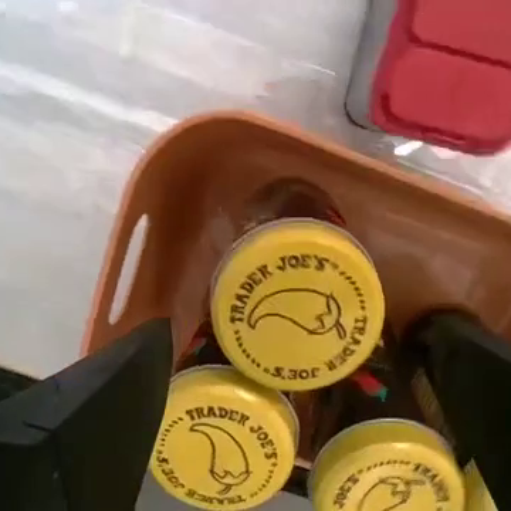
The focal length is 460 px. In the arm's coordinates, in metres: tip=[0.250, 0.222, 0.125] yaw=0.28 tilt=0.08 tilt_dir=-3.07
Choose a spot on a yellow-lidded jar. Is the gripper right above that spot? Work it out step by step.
Yellow-lidded jar: at (297, 301)
Going straight down, the gripper lands at: (306, 295)
Gap right in the image ≈ -0.002 m
Gap up in the image ≈ -0.001 m
Image right, in the arm's axes = (cos(yaw), sin(yaw)) = (cos(0.28), sin(0.28)) = (0.961, 0.276)
Image up, in the arm's axes = (-sin(yaw), cos(yaw)) = (-0.276, 0.961)
Move = gap right × image right + gap up × image up = -0.002 × (0.961, 0.276) + (-0.001) × (-0.276, 0.961) = (-0.002, -0.002) m
Goal = tip + move = (0.250, 0.222) + (-0.002, -0.002) = (0.248, 0.220) m
Length of the move = √((-0.002)² + (-0.002)²) = 0.003 m
Lined up (within 0.02 m)? 0.003 < 0.02, so yes
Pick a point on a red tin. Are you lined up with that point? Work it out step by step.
Red tin: at (469, 64)
Going straight down, the gripper lands at: (306, 295)
Gap right in the image ≈ 0.046 m
Gap up in the image ≈ 0.063 m
Image right, in the arm's axes = (cos(yaw), sin(yaw)) = (cos(0.28), sin(0.28)) = (0.961, 0.276)
Image up, in the arm's axes = (-sin(yaw), cos(yaw)) = (-0.276, 0.961)
Move = gap right × image right + gap up × image up = 0.046 × (0.961, 0.276) + 0.063 × (-0.276, 0.961) = (0.027, 0.073) m
Goal = tip + move = (0.250, 0.222) + (0.027, 0.073) = (0.277, 0.295) m
Length of the move = √(0.027² + 0.073²) = 0.078 m
Lined up (within 0.02 m)? 0.078 ≥ 0.02, so no
